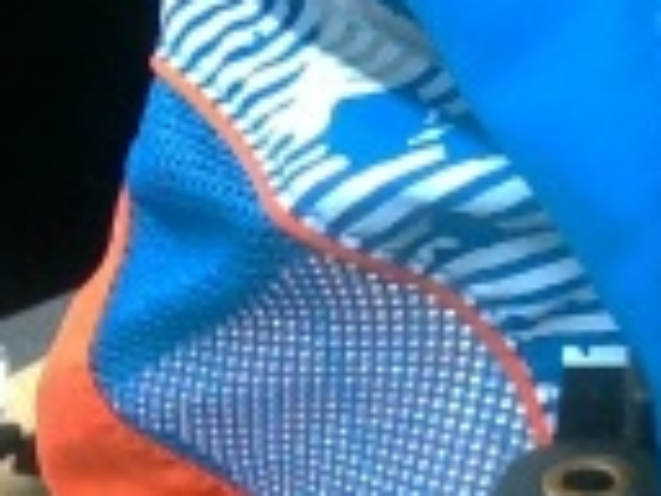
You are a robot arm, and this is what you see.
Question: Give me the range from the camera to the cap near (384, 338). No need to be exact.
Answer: Approx. 123 mm.

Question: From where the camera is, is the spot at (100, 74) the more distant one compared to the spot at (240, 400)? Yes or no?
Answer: Yes.

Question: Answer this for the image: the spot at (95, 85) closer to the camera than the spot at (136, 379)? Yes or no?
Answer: No.

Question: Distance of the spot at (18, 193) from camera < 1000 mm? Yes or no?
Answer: No.

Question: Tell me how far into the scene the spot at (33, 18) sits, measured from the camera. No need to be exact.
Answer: Approx. 1459 mm.

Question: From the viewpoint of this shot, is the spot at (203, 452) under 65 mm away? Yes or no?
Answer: No.

